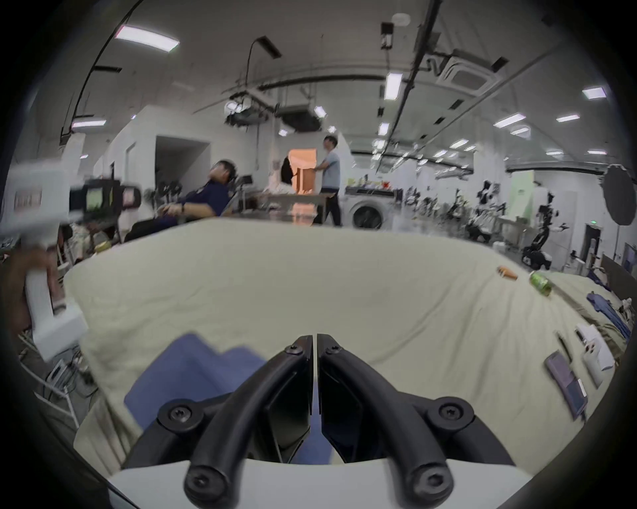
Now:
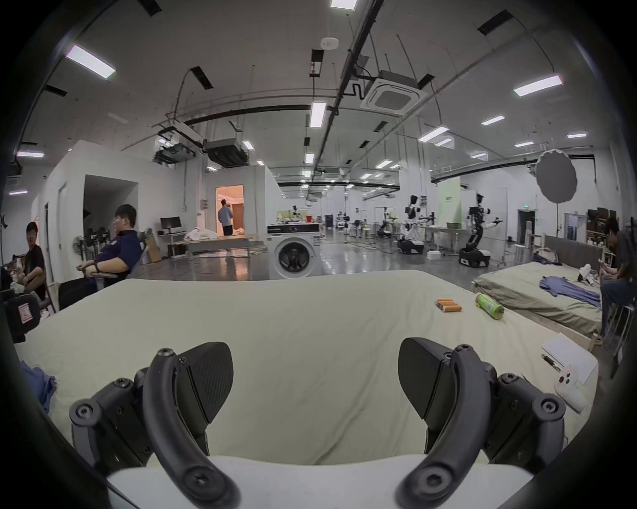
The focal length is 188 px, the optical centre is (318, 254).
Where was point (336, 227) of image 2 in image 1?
[405, 202]
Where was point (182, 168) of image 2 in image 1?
[254, 130]
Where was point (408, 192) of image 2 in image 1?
[482, 177]
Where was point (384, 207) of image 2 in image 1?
[456, 189]
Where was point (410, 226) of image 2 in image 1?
[480, 212]
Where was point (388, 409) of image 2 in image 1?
[458, 318]
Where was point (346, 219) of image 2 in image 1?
[417, 195]
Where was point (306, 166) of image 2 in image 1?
[379, 136]
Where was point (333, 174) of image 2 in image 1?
[406, 147]
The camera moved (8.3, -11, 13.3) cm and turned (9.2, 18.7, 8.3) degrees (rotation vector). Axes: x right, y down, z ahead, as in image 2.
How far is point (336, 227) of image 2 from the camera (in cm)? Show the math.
In image 1: (405, 202)
Lens distortion: too large to triangulate
Depth ~ 800.0 cm
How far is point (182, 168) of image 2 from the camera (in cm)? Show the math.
In image 1: (254, 130)
Lens distortion: too large to triangulate
Depth ~ 519.3 cm
